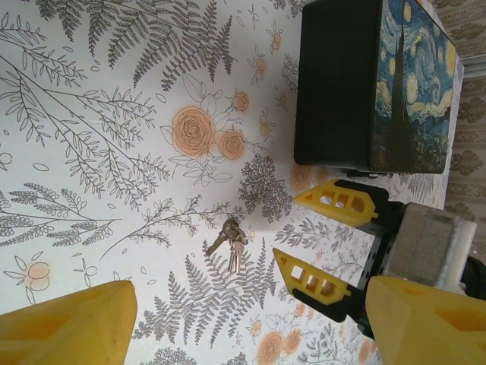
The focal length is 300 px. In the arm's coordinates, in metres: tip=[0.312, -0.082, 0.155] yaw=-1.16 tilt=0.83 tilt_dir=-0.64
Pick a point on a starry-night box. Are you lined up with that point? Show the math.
Starry-night box: pixel (377, 68)
Spot straight below the gripper: (105, 224)
Offset right in the image ≈ 0.202 m
Offset up in the image ≈ 0.119 m
Image right, in the arm's axes = (cos(yaw), sin(yaw)) = (cos(-1.16), sin(-1.16)) = (0.399, -0.917)
Image up, in the arm's axes = (-sin(yaw), cos(yaw)) = (0.917, 0.399)
Move = offset right · image right + offset up · image up = 0.202 · (0.399, -0.917) + 0.119 · (0.917, 0.399) = (0.190, -0.138) m
Target = tip + move = (0.312, -0.082) + (0.190, -0.138) = (0.502, -0.220) m
Distance to move = √(0.190² + (-0.138)²) = 0.235 m
Lined up (within 0.02 m)? 0.235 ≥ 0.02, so no
